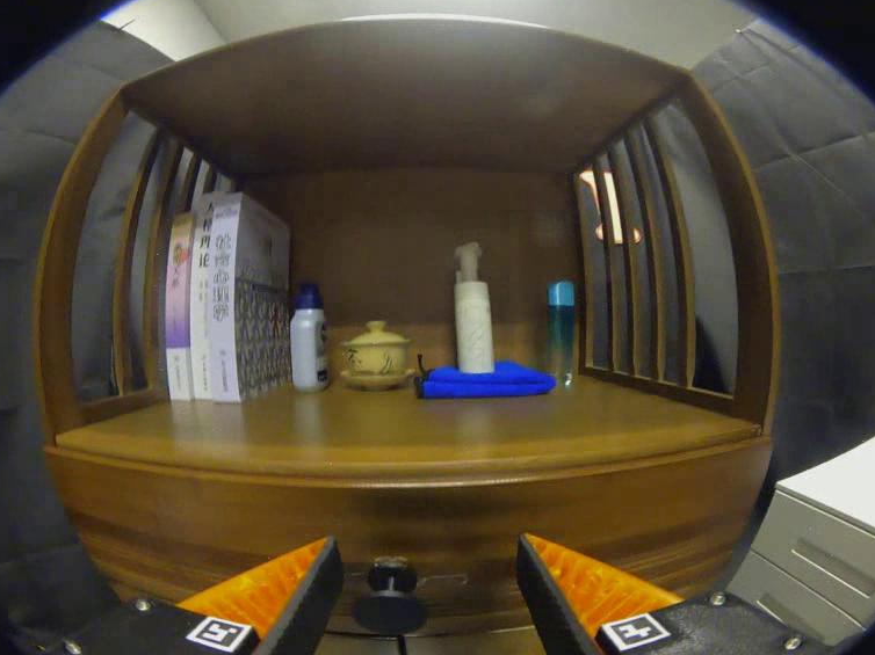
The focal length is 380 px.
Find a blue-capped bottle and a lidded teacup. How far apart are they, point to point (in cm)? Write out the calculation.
Blue-capped bottle: at (562, 330), depth ≈ 44.7 cm
Lidded teacup: at (375, 356), depth ≈ 41.0 cm
Difference in the image plane ≈ 22.7 cm
Depth difference = 44.7 - 41.0 = 3.7 cm
Straight-line distance = sqrt(difference in the image plane^2 + depth difference^2) = sqrt(22.7^2 + 3.7^2) = 23.0 cm
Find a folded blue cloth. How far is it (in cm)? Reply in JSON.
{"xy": [487, 383], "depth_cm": 37.4}
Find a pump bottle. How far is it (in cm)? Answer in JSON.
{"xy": [472, 311], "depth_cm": 44.3}
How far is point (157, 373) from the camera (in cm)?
33.5
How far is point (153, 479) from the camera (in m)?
0.19
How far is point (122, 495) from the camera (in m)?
0.19
